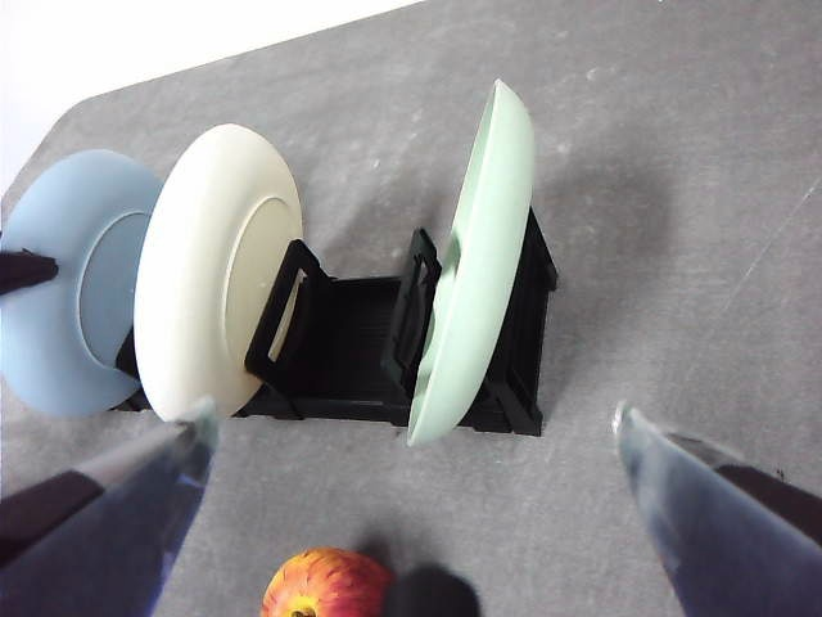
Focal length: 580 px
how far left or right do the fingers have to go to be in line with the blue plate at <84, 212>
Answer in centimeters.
Left: 22.3 cm
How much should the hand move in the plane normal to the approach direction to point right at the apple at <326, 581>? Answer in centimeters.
Left: 4.6 cm; down: 15.8 cm
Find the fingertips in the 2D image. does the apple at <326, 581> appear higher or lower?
Lower
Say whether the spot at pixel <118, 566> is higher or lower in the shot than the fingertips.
Lower
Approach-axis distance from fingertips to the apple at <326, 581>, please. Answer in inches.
4.1 in
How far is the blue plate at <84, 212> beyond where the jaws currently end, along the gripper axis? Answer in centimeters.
26.8 cm
